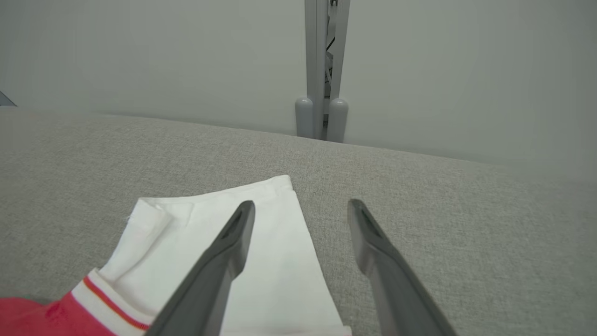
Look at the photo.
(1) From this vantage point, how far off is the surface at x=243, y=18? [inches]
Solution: About 15.0 inches.
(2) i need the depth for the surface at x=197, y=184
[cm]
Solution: Somewhere near 20.3 centimeters.
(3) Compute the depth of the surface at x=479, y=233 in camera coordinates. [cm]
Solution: Depth: 16.7 centimeters.
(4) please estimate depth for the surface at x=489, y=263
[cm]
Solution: Its depth is about 15.2 centimeters.
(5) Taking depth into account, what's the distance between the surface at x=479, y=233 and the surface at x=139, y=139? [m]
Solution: roughly 0.335 meters
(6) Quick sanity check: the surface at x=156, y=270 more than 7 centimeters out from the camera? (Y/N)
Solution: Y
